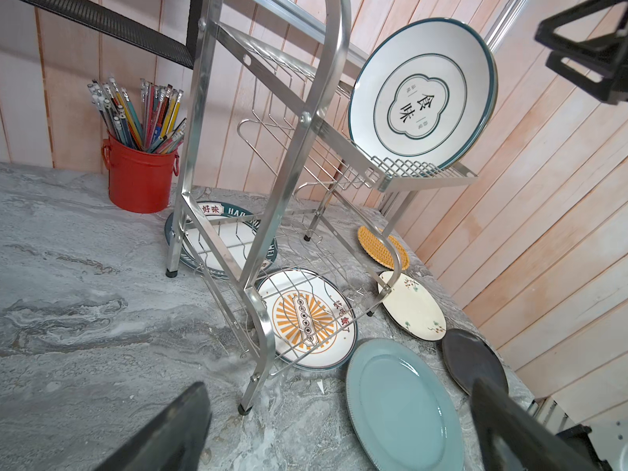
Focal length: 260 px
- In the photo, does the sunburst plate at (304, 322) sit to the right or to the left of the fingertips?
- left
- If the gripper heads right from where it is now, is it moving toward the blue-grey plate at (402, 407)? (Y/N)
- Y
- which direction in depth does the sunburst plate at (304, 322) travel to get to the dish rack at (304, 118): farther from the camera or closer to it?
- closer
- To get the dish rack at (304, 118) over to the blue-grey plate at (402, 407), would it have to go right or left in the image?
- right
- In the image, is the sunburst plate at (304, 322) down or up with respect to the dish rack at (304, 118)?
- down
- is the dish rack at (304, 118) farther from the camera than the blue-grey plate at (402, 407) or closer? one word please
- closer
- If the goal is to widen the gap to the blue-grey plate at (402, 407), should the gripper travel up or down in the image?
- up
